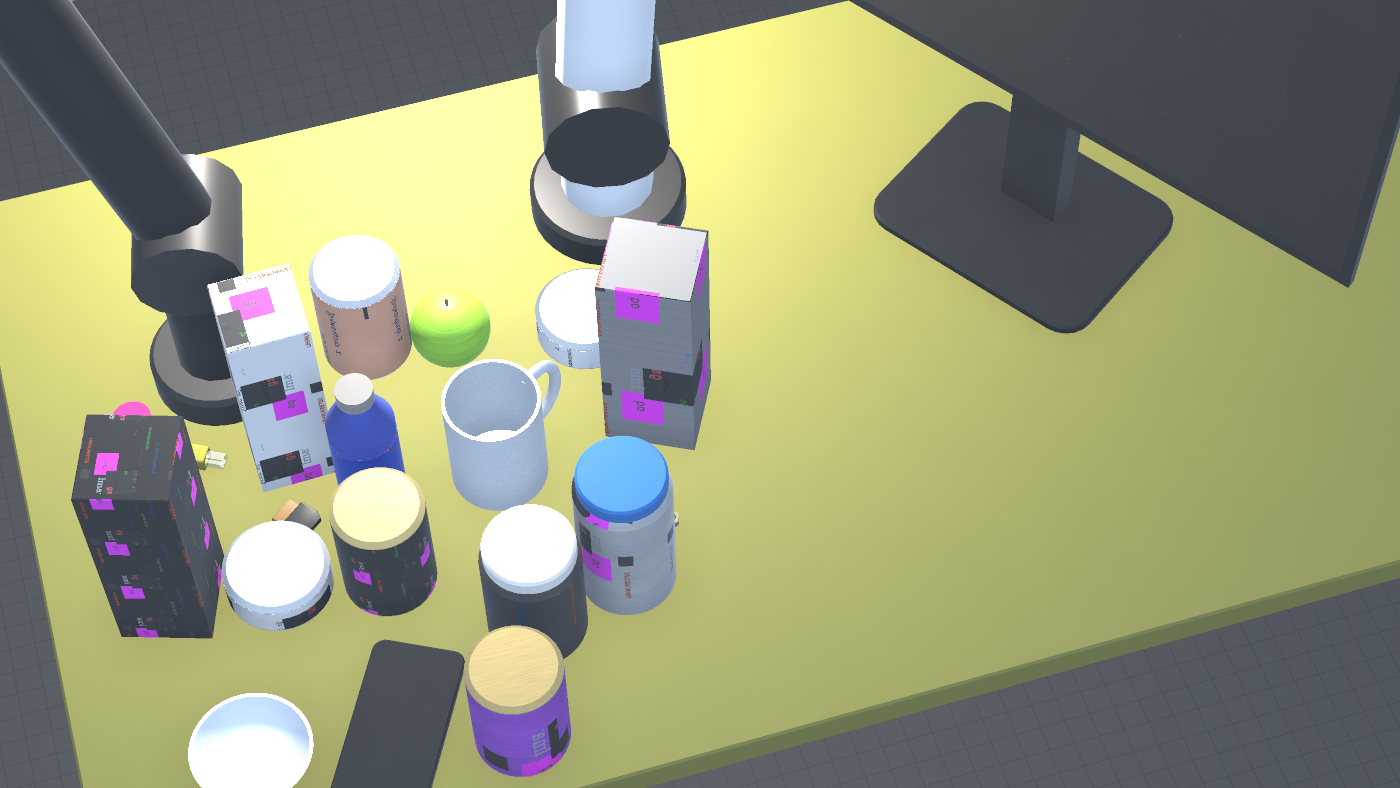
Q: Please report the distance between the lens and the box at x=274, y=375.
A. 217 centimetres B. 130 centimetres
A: A
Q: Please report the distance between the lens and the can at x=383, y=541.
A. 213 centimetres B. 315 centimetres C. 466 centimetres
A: A
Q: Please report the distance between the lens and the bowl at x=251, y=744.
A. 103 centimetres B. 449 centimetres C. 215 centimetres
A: C
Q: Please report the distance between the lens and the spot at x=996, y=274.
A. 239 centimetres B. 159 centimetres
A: A
